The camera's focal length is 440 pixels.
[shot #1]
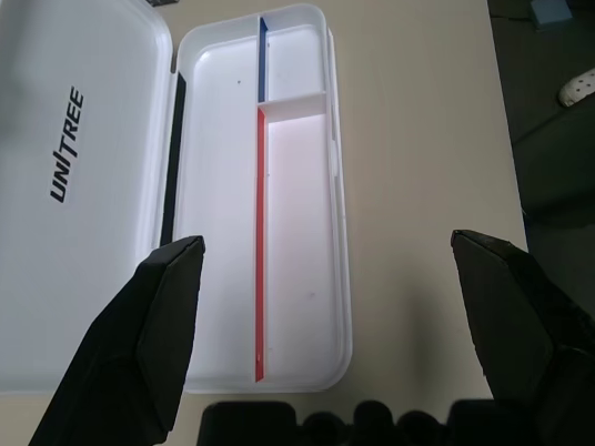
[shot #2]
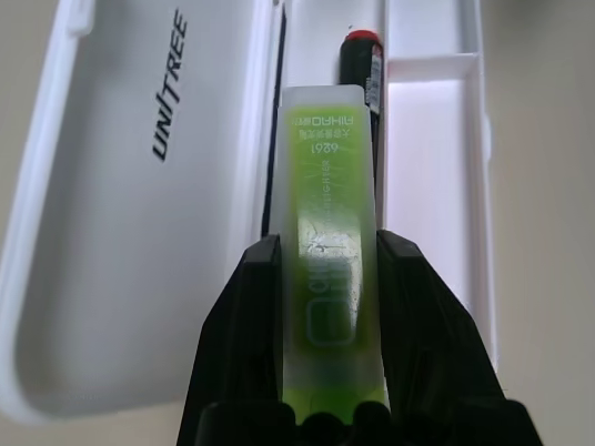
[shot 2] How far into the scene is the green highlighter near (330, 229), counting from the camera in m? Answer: Approximately 0.103 meters
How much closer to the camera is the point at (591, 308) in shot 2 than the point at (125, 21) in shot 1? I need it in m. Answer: 0.065 meters
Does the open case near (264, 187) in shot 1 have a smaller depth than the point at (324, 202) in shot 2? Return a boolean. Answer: False
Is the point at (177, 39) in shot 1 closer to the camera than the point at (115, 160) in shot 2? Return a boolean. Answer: False
